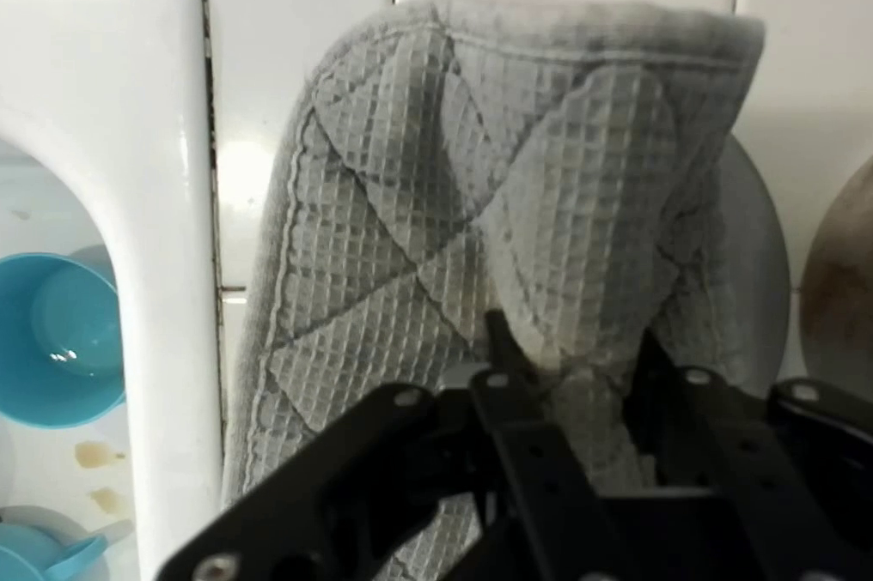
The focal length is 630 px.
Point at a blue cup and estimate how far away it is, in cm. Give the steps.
Pixel: (29, 309)
Edges: (8, 257), (41, 428)
Apparent size = √((41 − 8)² + (428 − 257)²) = 174 px
Actual size ≈ 9.4 cm
Distance = focal length × actual size ÷ apparent size = 630 × 9.4 ÷ 174 = 34.0 cm
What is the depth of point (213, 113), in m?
0.196
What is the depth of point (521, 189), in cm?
13.3
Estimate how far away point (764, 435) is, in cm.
10.1
